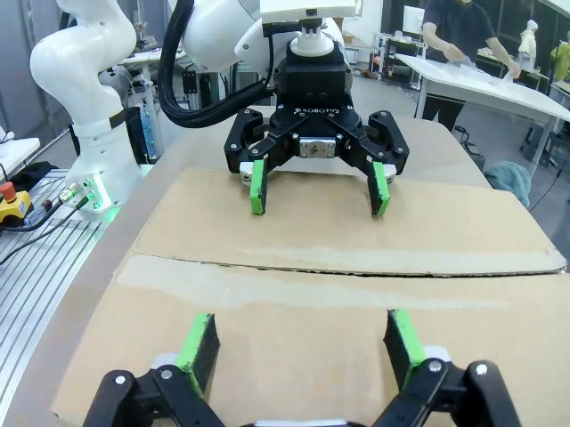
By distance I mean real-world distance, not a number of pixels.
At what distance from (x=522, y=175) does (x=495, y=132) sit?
6.140ft

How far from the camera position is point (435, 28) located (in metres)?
1.433

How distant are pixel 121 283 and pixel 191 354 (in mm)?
81

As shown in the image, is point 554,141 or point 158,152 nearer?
point 158,152

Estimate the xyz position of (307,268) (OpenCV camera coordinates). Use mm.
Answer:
(13, 28, 192)

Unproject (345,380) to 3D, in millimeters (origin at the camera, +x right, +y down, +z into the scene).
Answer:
(25, 68, 124)

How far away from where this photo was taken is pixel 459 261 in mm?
180

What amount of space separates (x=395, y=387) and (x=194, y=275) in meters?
0.116

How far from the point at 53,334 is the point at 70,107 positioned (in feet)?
1.345

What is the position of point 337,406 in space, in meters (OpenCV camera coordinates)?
(0.021, 0.075, 0.115)

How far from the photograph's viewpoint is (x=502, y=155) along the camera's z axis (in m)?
2.619

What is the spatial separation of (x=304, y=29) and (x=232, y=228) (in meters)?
0.172

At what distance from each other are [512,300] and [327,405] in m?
0.128

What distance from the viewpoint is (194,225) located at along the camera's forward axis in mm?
221

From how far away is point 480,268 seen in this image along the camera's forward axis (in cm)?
17.5

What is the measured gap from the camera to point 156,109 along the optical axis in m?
1.859

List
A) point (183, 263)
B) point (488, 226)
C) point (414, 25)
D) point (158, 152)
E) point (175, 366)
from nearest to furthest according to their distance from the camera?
point (175, 366)
point (183, 263)
point (488, 226)
point (158, 152)
point (414, 25)

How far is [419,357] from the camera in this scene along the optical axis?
9.8 centimetres

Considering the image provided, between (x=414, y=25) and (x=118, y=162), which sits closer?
(x=118, y=162)

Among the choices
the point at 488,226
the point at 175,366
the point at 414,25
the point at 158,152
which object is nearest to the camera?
the point at 175,366

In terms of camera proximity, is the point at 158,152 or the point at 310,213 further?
the point at 158,152

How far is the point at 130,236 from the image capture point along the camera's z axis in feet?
1.221

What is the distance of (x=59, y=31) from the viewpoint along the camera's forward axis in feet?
1.222
